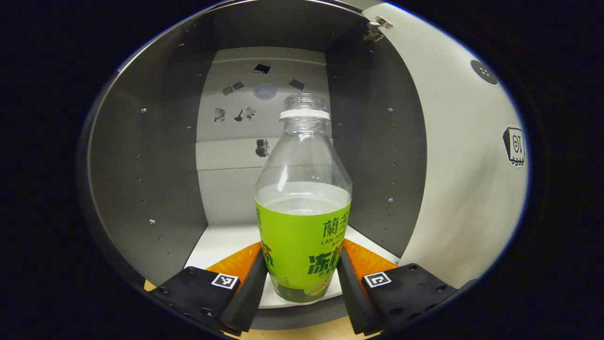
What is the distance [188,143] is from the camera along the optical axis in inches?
10.28

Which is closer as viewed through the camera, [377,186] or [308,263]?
[308,263]

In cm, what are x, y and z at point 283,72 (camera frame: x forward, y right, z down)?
(35.7, -5.2, -33.4)

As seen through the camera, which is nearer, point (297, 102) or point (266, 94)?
point (297, 102)

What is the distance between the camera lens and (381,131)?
0.735ft

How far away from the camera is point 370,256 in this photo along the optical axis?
0.300 ft

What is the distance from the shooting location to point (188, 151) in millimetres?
266

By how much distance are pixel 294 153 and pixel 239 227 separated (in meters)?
0.323

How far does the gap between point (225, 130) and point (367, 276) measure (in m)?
0.398

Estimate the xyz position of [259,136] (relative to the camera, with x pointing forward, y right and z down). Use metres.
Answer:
(0.358, -0.105, -0.099)

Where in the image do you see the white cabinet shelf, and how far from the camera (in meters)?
(222,241), 0.251 meters

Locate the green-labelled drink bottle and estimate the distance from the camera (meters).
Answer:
[303, 208], 0.078 meters

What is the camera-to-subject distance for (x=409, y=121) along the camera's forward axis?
0.536ft

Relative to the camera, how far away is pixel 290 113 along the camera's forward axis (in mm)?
96

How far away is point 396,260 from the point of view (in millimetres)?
170

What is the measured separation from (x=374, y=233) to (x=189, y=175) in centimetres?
40.5

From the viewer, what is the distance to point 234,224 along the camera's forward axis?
342mm

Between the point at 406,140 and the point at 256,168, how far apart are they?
0.323 m
